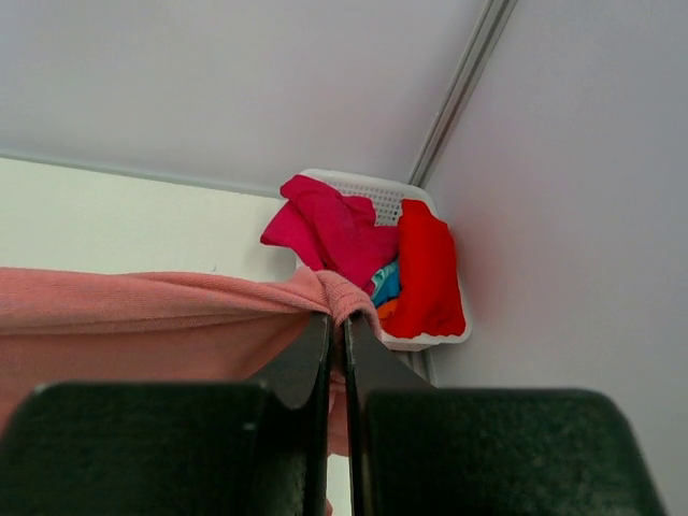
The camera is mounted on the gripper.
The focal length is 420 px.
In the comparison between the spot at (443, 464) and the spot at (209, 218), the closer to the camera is the spot at (443, 464).
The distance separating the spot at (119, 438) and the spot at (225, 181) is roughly 875 mm.
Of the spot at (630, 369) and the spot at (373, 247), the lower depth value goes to the spot at (630, 369).
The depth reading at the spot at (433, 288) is 583 mm.
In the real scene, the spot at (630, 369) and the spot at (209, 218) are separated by 671 mm, point to point.
